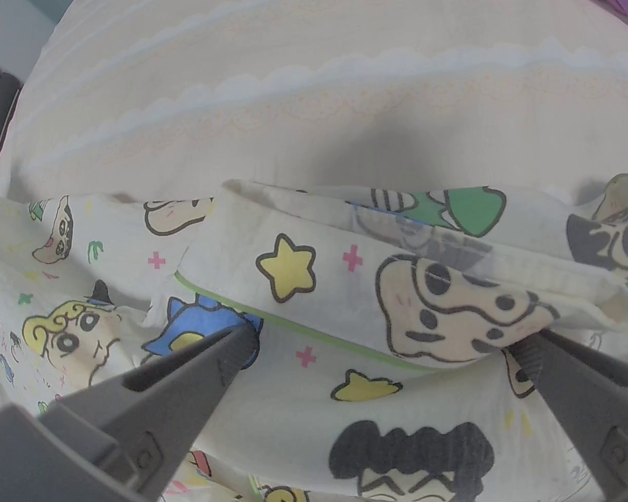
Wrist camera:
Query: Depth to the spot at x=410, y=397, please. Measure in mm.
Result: 90
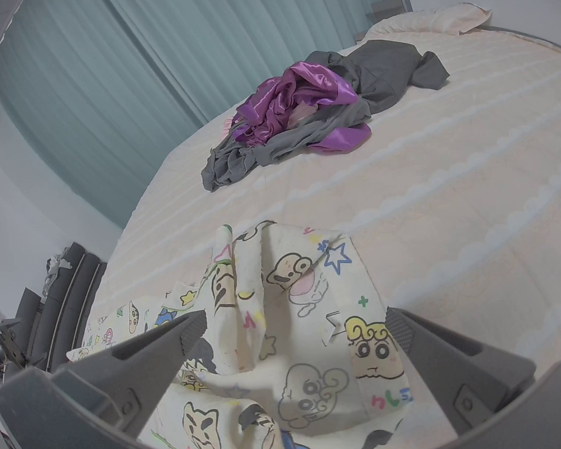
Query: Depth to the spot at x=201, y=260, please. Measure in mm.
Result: 255
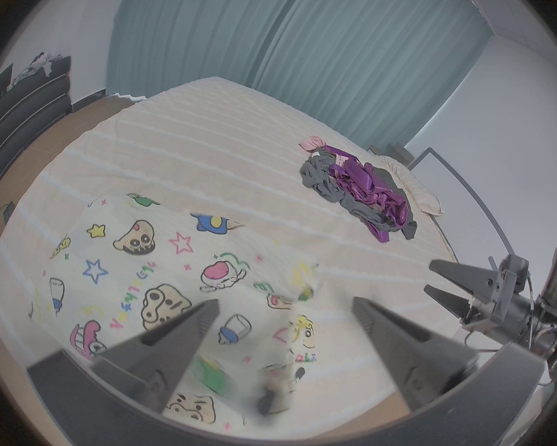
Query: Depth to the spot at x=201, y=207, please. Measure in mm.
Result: 233
